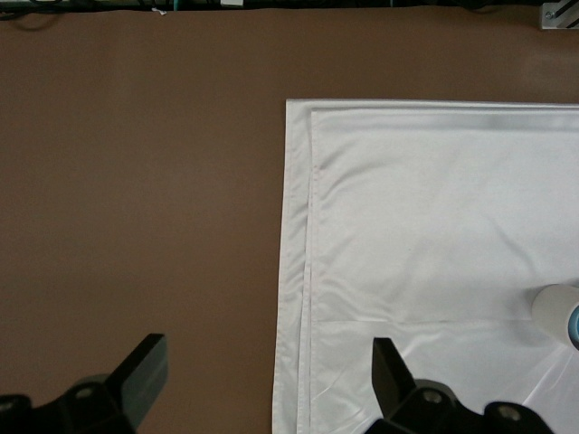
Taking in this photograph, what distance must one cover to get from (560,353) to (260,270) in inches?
20.05

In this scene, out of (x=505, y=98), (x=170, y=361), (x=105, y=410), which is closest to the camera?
(x=105, y=410)

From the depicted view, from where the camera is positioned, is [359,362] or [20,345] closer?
[359,362]

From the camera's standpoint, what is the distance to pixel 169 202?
1.975 feet

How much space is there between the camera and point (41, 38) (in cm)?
60.9

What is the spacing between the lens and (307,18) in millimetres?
578

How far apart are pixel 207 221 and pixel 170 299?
0.151 meters

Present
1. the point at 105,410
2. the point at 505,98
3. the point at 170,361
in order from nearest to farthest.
the point at 105,410
the point at 505,98
the point at 170,361

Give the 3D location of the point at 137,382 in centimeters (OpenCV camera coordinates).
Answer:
(-5.4, 5.7, 12.3)

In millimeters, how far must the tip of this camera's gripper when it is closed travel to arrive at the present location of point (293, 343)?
452

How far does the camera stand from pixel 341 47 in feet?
1.890

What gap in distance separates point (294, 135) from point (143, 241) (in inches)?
12.52

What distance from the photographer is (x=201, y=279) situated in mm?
602

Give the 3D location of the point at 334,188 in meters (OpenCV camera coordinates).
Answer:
(0.069, -0.054, 0.580)

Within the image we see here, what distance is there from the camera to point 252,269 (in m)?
0.595

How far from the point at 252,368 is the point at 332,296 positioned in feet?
0.611

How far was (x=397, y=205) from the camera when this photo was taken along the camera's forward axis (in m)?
0.575

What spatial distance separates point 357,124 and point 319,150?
0.075m

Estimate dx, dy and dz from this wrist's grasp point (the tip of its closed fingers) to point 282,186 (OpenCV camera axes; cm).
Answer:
(-0.6, -12.0, 42.4)

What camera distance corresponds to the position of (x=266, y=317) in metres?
0.596

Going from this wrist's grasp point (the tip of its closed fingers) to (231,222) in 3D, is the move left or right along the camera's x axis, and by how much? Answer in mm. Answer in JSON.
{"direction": "left", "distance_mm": 93}

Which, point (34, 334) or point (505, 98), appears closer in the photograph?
point (505, 98)

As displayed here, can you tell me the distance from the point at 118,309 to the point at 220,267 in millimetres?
198

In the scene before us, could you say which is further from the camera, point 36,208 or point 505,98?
point 36,208

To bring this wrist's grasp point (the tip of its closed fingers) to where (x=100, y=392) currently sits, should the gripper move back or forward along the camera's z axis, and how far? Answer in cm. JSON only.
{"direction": "back", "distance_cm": 5.8}

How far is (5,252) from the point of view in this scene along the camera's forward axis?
622 mm

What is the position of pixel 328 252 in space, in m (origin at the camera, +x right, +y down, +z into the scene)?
(0.061, 0.053, 0.584)
